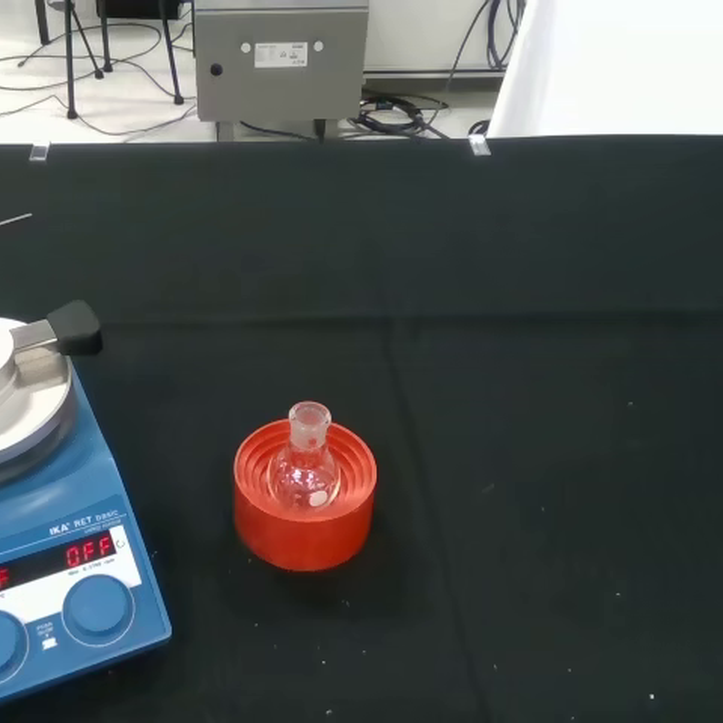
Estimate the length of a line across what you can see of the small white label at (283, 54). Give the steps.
True span ≈ 13.1 cm
Endpoints: (254, 56), (307, 54)
Span in the image = √((307 - 254)² + (56 - 54)²) = 53 px
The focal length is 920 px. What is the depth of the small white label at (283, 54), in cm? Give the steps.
Depth = focal length × true span / span in the image = 920 × 13.1 / 53 = 227.4 cm
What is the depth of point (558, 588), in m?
0.597
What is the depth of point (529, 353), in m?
0.774
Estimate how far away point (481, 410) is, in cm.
72.1
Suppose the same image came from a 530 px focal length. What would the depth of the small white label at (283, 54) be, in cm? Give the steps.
Depth = focal length × true span / span in the image = 530 × 13.1 / 53 = 131.0 cm
